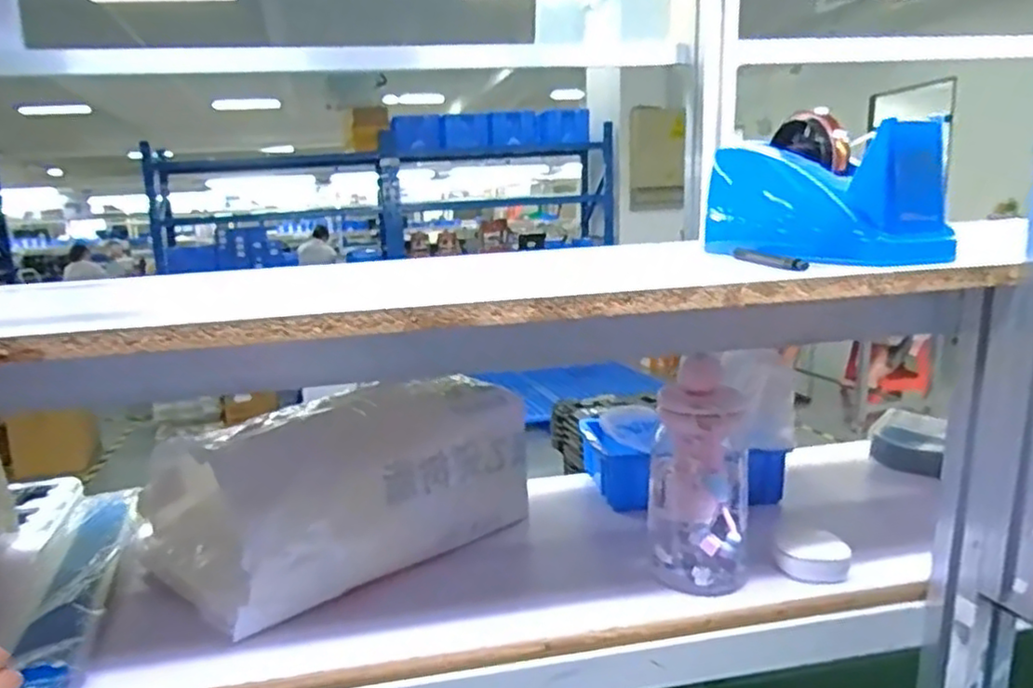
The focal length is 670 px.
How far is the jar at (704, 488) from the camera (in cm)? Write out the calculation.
Edges: (698, 352), (698, 595)
Physical span ≈ 20.2 cm
Span in pixels = 595 - 352 = 243 px
Distance from the camera = focal length × physical span / span in pixels = 670 × 20.2 / 243 = 55.7 cm
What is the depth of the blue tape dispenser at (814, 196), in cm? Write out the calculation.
Edges: (707, 194), (945, 194)
Physical span ≈ 20.0 cm
Span in pixels = 945 - 707 = 238 px
Distance from the camera = focal length × physical span / span in pixels = 670 × 20.0 / 238 = 56.3 cm
